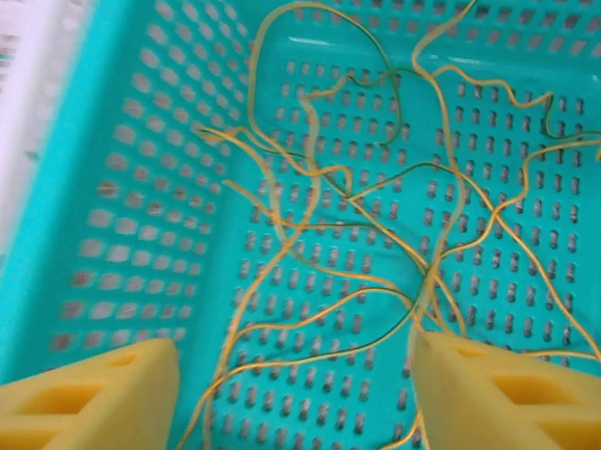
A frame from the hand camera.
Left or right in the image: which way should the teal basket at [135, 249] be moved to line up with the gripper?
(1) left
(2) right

2

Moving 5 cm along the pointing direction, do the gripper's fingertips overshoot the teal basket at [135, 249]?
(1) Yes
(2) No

2

